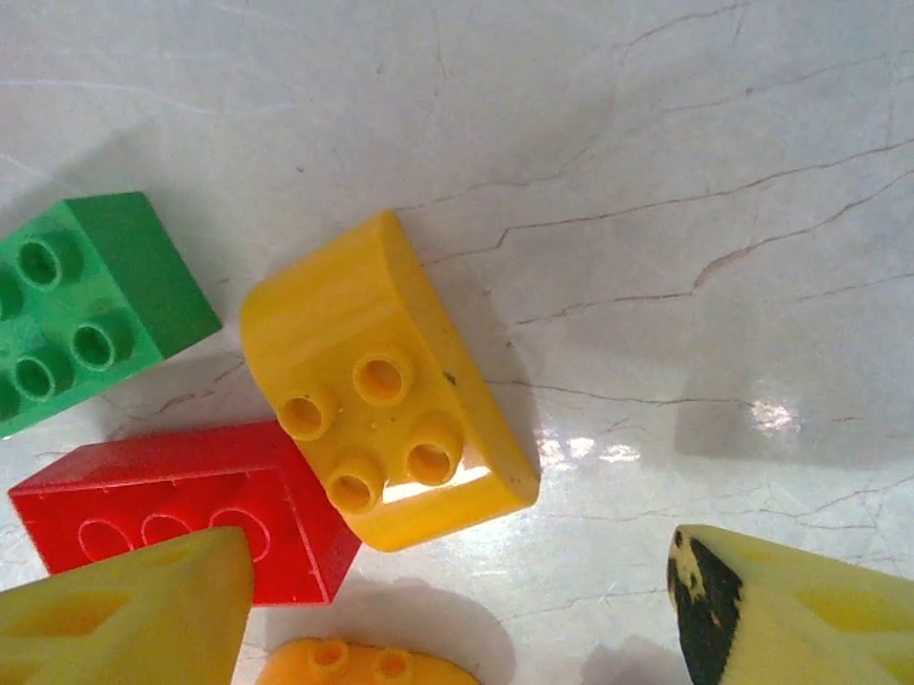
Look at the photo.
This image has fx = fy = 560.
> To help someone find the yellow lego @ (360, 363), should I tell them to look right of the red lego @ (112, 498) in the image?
Yes.
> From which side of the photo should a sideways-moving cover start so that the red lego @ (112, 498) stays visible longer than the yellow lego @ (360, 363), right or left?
Right.
